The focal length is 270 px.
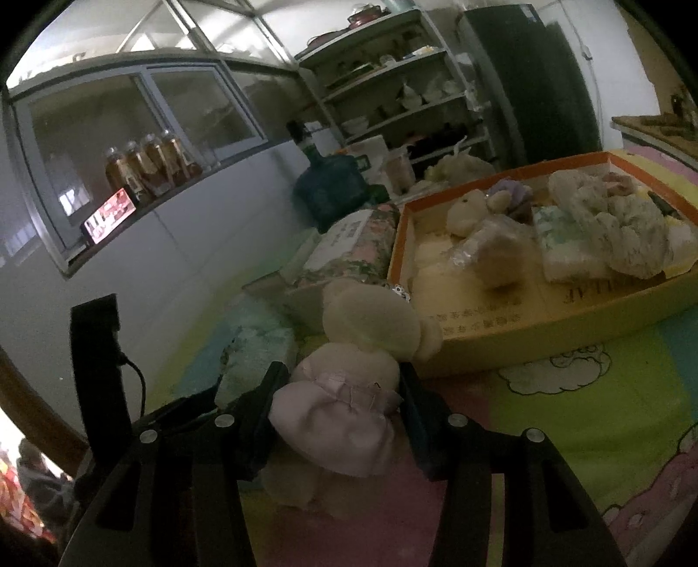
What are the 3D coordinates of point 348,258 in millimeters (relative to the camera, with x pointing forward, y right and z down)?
(209, 4, -30)

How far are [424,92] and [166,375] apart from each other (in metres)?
2.105

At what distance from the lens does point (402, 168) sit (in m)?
1.267

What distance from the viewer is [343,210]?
99.3cm

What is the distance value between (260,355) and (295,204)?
89.3cm

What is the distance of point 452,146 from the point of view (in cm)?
154.5

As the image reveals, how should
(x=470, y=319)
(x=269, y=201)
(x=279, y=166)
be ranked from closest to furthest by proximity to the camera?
(x=470, y=319) → (x=269, y=201) → (x=279, y=166)

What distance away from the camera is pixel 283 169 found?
3.224 ft

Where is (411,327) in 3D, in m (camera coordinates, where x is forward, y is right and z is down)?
(0.115, 0.030, 0.013)

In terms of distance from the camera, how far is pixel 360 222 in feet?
0.842

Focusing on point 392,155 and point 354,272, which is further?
point 392,155

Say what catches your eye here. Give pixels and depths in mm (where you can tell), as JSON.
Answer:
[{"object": "pink dress", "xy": [349, 384], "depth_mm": 92}, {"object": "pale cloth", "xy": [611, 217]}, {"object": "orange cardboard tray", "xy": [545, 322], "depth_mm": 103}]

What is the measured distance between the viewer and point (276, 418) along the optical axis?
0.262 ft

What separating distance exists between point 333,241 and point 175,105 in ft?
3.069

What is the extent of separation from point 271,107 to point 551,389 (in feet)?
5.373

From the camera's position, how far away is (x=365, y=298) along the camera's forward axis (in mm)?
114

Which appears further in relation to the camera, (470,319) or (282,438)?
(470,319)

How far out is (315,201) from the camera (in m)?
1.002
